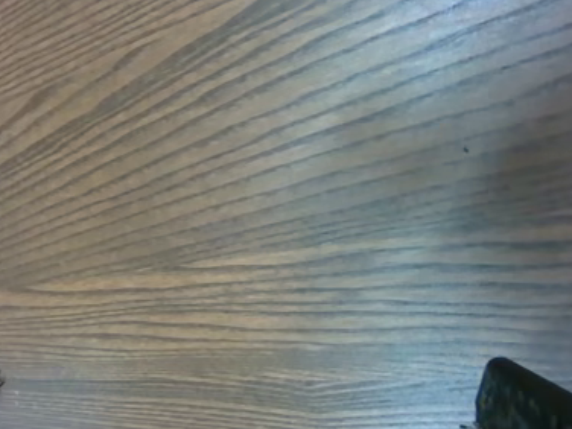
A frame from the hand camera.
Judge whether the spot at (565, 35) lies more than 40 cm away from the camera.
No
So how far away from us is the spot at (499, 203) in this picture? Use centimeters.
About 20.8 cm
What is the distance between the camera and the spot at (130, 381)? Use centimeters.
About 31.8 cm
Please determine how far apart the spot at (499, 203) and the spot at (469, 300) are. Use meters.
About 0.045 m
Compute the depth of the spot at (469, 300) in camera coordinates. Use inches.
About 8.8 in
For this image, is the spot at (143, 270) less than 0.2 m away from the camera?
No
